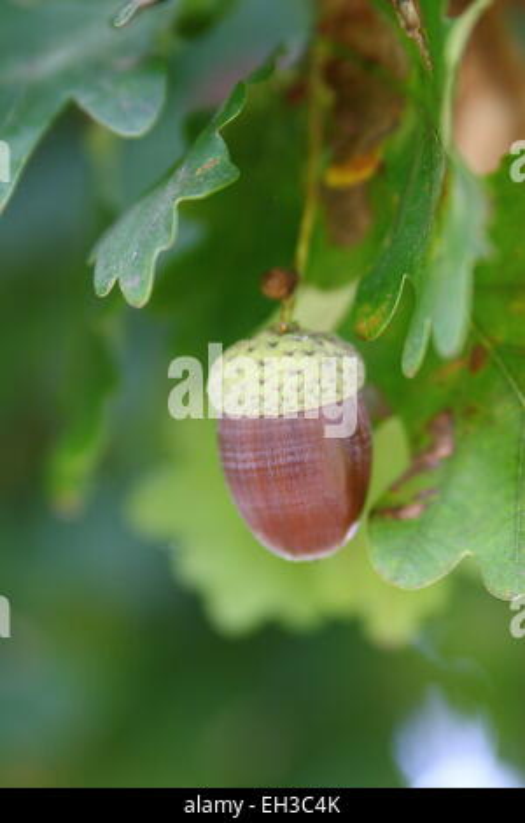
the acorn depth (from camera):
9.0 inches
depth of the acorn stem:
10.2 inches
distance between the acorn cap at column 284, row 373 and the acorn stem at column 312, row 167:
1.4 inches
